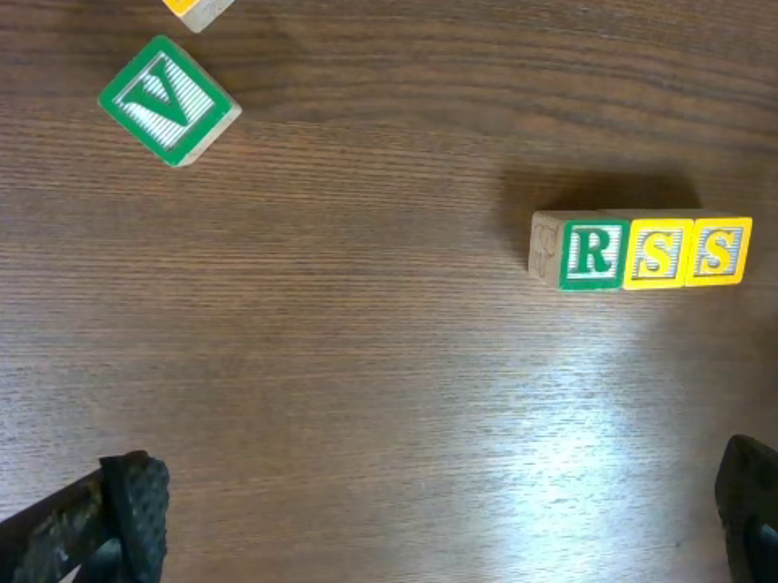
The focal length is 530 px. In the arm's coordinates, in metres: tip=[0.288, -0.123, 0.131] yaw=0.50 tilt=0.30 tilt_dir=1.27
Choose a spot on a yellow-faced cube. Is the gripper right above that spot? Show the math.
Yellow-faced cube: pixel (722, 234)
Spot straight below the gripper: (352, 289)
Offset right in the picture ≈ 0.158 m
Offset up in the picture ≈ 0.025 m
Picture right, in the arm's axes = (cos(yaw), sin(yaw)) = (cos(0.50), sin(0.50)) = (0.878, 0.479)
Picture up, in the arm's axes = (-sin(yaw), cos(yaw)) = (-0.479, 0.878)
Move = offset right * picture right + offset up * picture up = 0.158 * (0.878, 0.479) + 0.025 * (-0.479, 0.878) = (0.127, 0.098) m
Goal = tip + move = (0.288, -0.123) + (0.127, 0.098) = (0.415, -0.025) m
Distance to move = sqrt(0.127^2 + 0.098^2) = 0.160 m
Lined up (within 0.02 m)? 0.160 >= 0.02, so no
